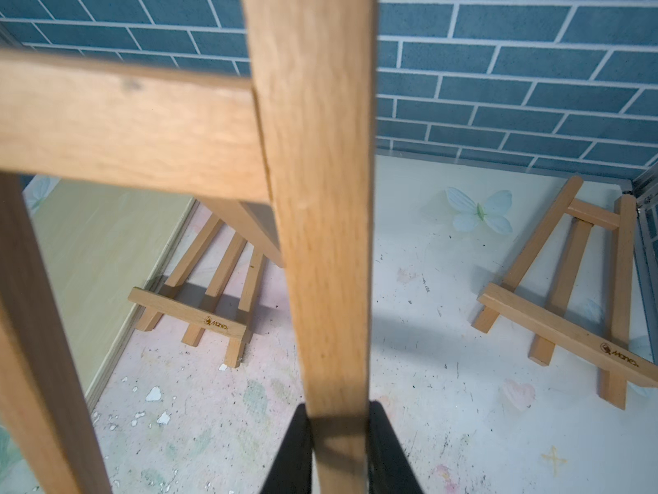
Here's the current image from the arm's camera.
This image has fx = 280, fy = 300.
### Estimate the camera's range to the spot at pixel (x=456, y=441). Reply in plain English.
The scene depth at the spot at pixel (x=456, y=441) is 0.324 m.

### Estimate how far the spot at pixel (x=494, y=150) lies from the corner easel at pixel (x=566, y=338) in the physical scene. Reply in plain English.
The direct distance between the corner easel at pixel (x=566, y=338) and the spot at pixel (x=494, y=150) works out to 0.311 m.

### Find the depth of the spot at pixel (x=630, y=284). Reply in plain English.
The spot at pixel (x=630, y=284) has a depth from the camera of 0.355 m.

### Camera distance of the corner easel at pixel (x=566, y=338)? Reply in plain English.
The depth of the corner easel at pixel (x=566, y=338) is 0.321 m.

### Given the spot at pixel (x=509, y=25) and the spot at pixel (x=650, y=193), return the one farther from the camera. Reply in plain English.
Between the spot at pixel (x=509, y=25) and the spot at pixel (x=650, y=193), the more distant from the lens is the spot at pixel (x=650, y=193).

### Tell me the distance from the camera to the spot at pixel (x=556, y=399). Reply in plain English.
Seen from the camera, the spot at pixel (x=556, y=399) lies at a depth of 0.331 m.

